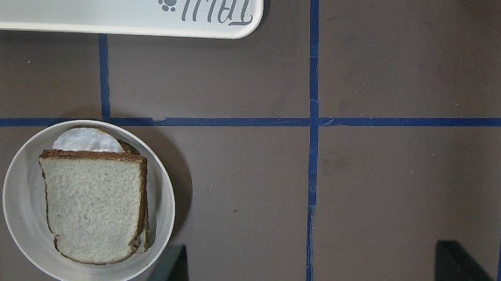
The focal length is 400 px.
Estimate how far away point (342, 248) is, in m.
0.501
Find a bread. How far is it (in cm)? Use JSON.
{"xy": [95, 188], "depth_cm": 44.8}
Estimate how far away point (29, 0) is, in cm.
46.2
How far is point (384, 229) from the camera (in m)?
0.498
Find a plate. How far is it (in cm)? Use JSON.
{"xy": [24, 183], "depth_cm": 48.1}
